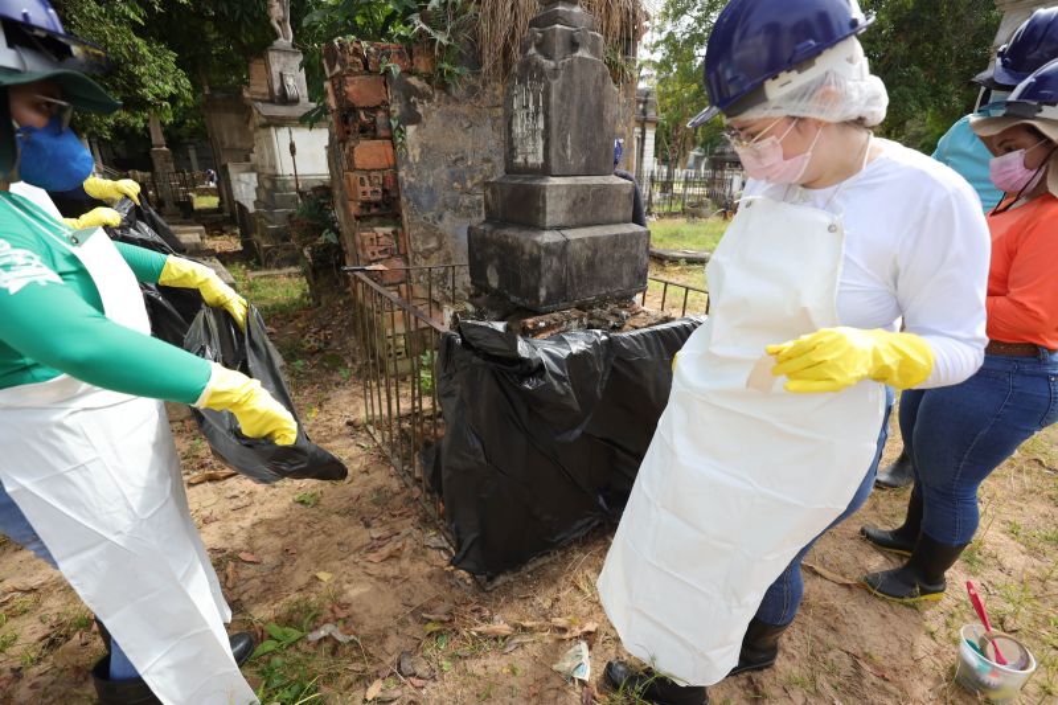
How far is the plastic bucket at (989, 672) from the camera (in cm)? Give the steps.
Edge pixels: (958, 633), (1034, 671)
Physical size ≈ 31.1 cm
Apparent size = √((1034 − 958)² + (671 − 633)²) = 85 px
Focal length ≈ 510 px
Depth = focal length × physical size / apparent size = 510 × 31.1 / 85 = 186.6 cm
